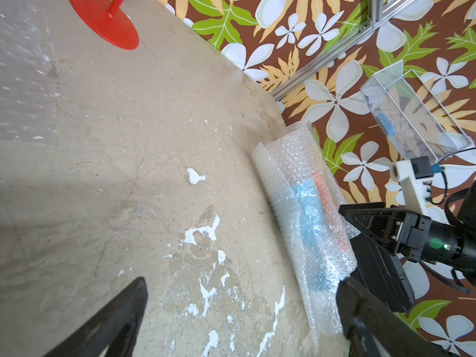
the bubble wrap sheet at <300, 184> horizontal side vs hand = Right.
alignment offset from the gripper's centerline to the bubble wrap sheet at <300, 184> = Right by 0.096 m, down by 0.079 m.
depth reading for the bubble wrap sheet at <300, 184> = 0.344 m.
